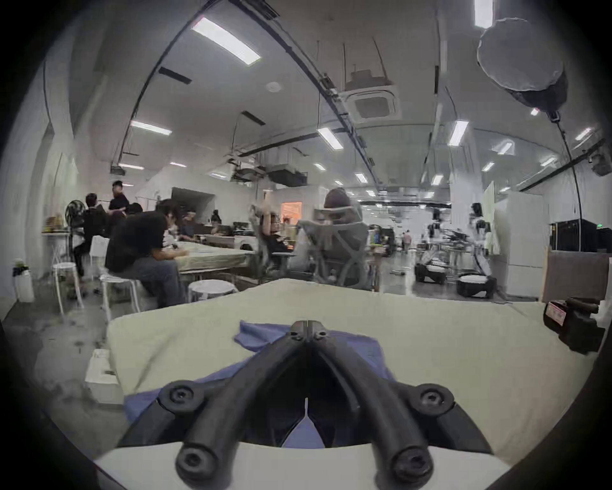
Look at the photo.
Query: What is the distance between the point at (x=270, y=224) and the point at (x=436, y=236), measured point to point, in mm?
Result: About 3280 mm.
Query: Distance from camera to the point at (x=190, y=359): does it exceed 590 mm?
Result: No.
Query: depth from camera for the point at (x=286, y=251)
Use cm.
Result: About 182.4 cm.
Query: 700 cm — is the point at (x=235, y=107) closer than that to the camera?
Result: Yes.
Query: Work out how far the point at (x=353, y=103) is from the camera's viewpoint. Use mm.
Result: About 2592 mm.
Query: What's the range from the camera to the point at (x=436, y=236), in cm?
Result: About 311.0 cm.
